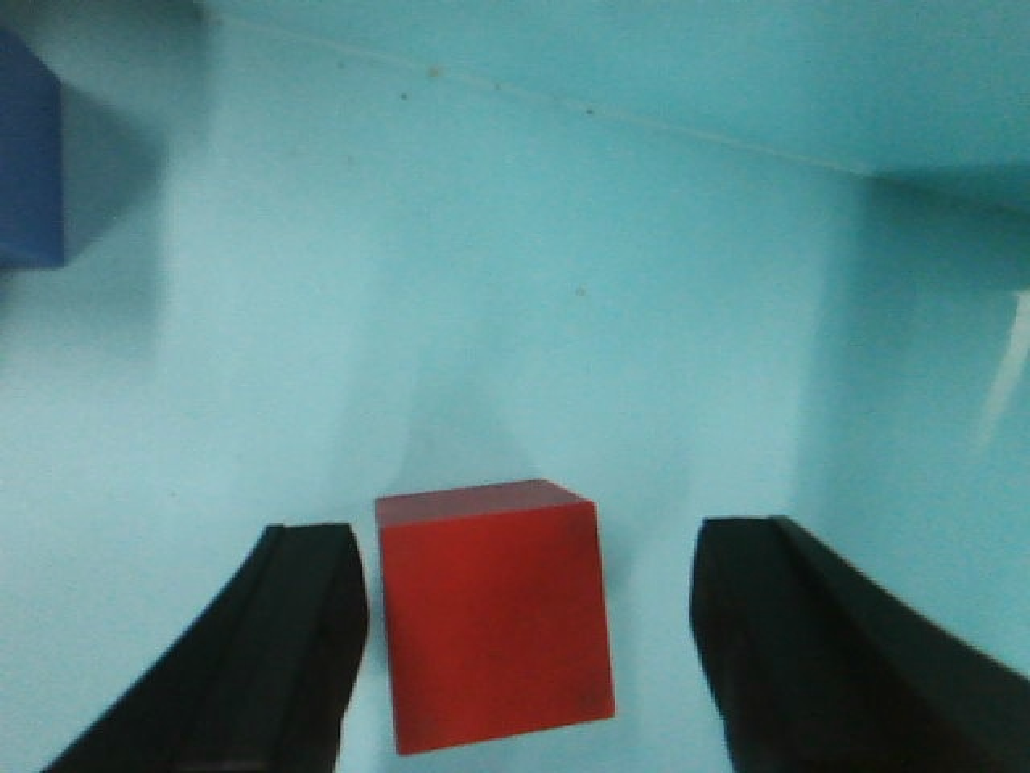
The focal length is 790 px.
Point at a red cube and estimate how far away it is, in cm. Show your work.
Position in the image: (494, 622)
Opposite edges: (386, 625), (606, 604)
Span in pixels = sqrt((606 - 386)^2 + (625 - 604)^2) = 221 px
True span: about 3.6 cm
Distance from the camera = focal length * true span / span in pixels = 790 * 3.6 / 221 = 12.9 cm
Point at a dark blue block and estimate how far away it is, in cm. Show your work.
Position in the image: (28, 153)
Opposite edges: (32, 52), (32, 268)
Span in pixels = 268 - 52 = 216 px
True span: about 3.6 cm
Distance from the camera = focal length * true span / span in pixels = 790 * 3.6 / 216 = 13.2 cm
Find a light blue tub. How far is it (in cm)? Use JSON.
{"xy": [644, 242], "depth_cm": 17.5}
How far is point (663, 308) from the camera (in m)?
0.176
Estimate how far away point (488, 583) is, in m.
0.129
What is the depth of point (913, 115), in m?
0.150
